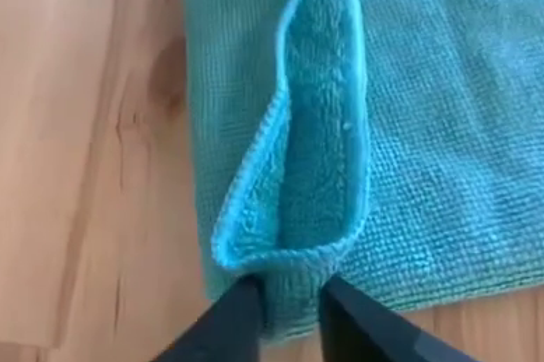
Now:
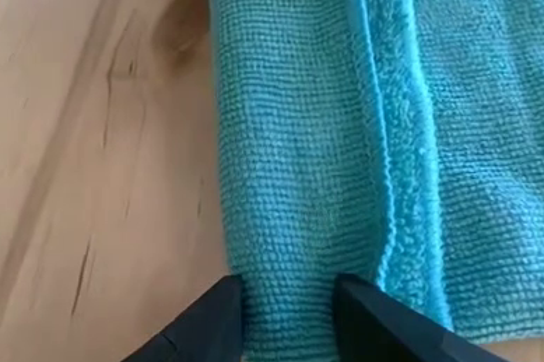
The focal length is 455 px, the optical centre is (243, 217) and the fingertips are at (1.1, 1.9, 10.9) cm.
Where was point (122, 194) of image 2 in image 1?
[140, 225]
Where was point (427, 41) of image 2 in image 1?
[374, 43]
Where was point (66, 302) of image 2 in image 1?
[109, 318]
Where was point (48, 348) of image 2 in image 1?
[99, 357]
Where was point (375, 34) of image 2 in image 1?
[323, 43]
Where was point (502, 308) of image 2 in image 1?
[450, 272]
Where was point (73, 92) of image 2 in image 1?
[93, 147]
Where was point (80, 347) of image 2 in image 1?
[123, 353]
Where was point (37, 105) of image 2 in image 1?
[67, 163]
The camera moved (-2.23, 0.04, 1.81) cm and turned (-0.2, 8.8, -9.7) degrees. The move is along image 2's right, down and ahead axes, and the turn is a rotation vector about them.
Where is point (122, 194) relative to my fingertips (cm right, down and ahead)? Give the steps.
Match in image 1: (140, 225)
Lens distortion: small
Without the rotation = (140, 225) rotated by (0.2, -8.8, 9.7) degrees = (64, 199)
Parallax in x = 64 - 122 = -58 px
Pixels from centre = 64 - 243 = -179 px
Depth = (focal length * move right - pixels from centre * move ahead) / parallax = (455 * (-2.23) - (-179) * 1.81) / (-58) = (-1014.65 - (-323.99)) / (-58) = -690.66 / (-58) = 11.9 cm
Right of the camera = (x - centre x) * depth / focal length = (122 - 243) * 11.9 / 455 = -3.2 cm
Down from the camera = (y - centre y) * depth / focal length = (194 - 217) * 11.9 / 455 = -0.6 cm
Offset = (right, down, depth) - fingertips = (-3.2, -0.6, 11.9) - (1.1, 1.9, 10.9) = (-4.3, -2.5, 1.0) cm
Between the fingers? no
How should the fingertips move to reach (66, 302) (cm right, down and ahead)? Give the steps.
Match in image 1: (109, 318)
Lens distortion: small
Without the rotation = (109, 318) rotated by (0.2, -8.8, 9.7) degrees = (13, 291)
Parallax in x = 13 - 66 = -53 px
Pixels from centre = 13 - 243 = -230 px
Depth = (focal length * move right - pixels from centre * move ahead) / parallax = (455 * (-2.23) - (-230) * 1.81) / (-53) = (-1014.65 - (-416.3)) / (-53) = -598.35 / (-53) = 11.3 cm
Right of the camera = (x - centre x) * depth / focal length = (66 - 243) * 11.3 / 455 = -4.4 cm
Down from the camera = (y - centre y) * depth / focal length = (302 - 217) * 11.3 / 455 = 2.1 cm
Offset = (right, down, depth) - fingertips = (-4.4, 2.1, 11.3) - (1.1, 1.9, 10.9) = (-5.5, 0.2, 0.4) cm
Between the fingers? no
